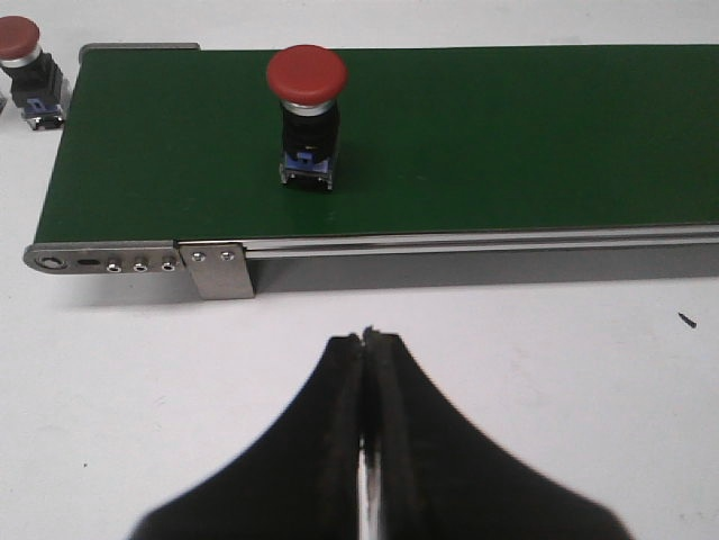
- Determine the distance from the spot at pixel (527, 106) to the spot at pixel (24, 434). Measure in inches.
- It comes to 14.3 inches.
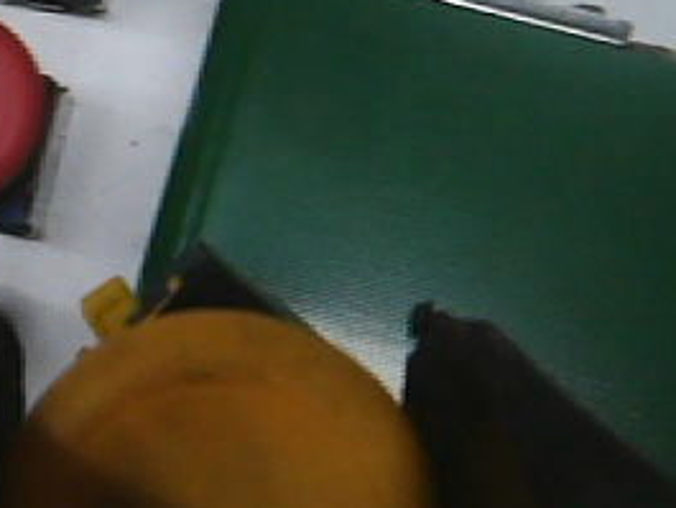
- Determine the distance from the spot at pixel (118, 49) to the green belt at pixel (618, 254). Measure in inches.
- It comes to 5.3 inches.
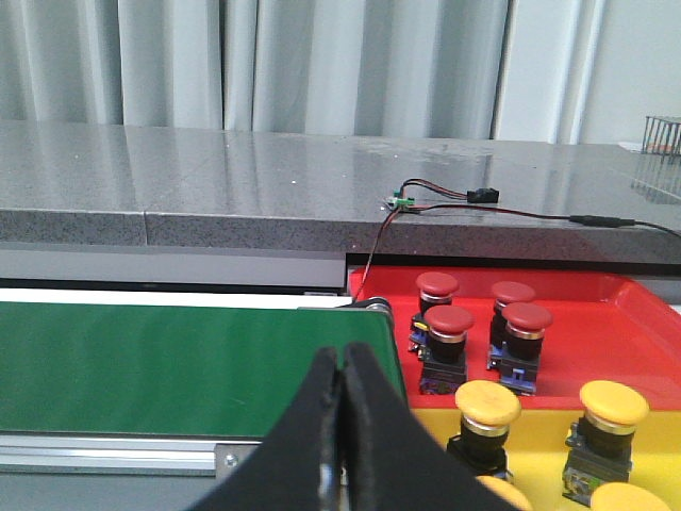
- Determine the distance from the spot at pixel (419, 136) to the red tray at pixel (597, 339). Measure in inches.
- It comes to 27.6 inches.
